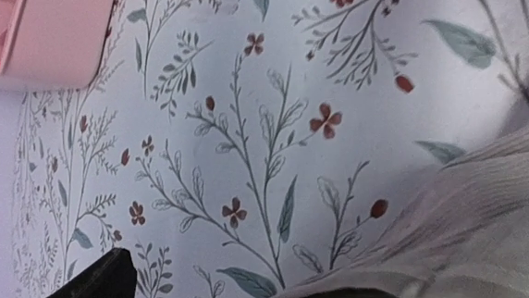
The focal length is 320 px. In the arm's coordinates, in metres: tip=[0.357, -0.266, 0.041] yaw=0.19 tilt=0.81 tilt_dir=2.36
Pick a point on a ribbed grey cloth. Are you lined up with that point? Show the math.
Ribbed grey cloth: at (498, 195)
Going straight down, the gripper lands at: (308, 246)
Offset right in the image ≈ 0.077 m
Offset up in the image ≈ 0.020 m
Image right, in the arm's axes = (cos(yaw), sin(yaw)) = (cos(0.19), sin(0.19)) = (0.982, 0.189)
Image up, in the arm's axes = (-sin(yaw), cos(yaw)) = (-0.189, 0.982)
Move = offset right × image right + offset up × image up = 0.077 × (0.982, 0.189) + 0.020 × (-0.189, 0.982) = (0.072, 0.034) m
Target = tip + move = (0.357, -0.266) + (0.072, 0.034) = (0.429, -0.232) m
Length of the move = √(0.072² + 0.034²) = 0.080 m
Lined up (within 0.02 m)? 0.080 ≥ 0.02, so no
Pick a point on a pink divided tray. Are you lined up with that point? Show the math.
Pink divided tray: at (44, 38)
Going straight down, the gripper lands at: (308, 246)
Offset right in the image ≈ -0.168 m
Offset up in the image ≈ 0.120 m
Image right, in the arm's axes = (cos(yaw), sin(yaw)) = (cos(0.19), sin(0.19)) = (0.982, 0.189)
Image up, in the arm's axes = (-sin(yaw), cos(yaw)) = (-0.189, 0.982)
Move = offset right × image right + offset up × image up = -0.168 × (0.982, 0.189) + 0.120 × (-0.189, 0.982) = (-0.188, 0.086) m
Target = tip + move = (0.357, -0.266) + (-0.188, 0.086) = (0.169, -0.180) m
Length of the move = √((-0.188)² + 0.086²) = 0.207 m
Lined up (within 0.02 m)? 0.207 ≥ 0.02, so no
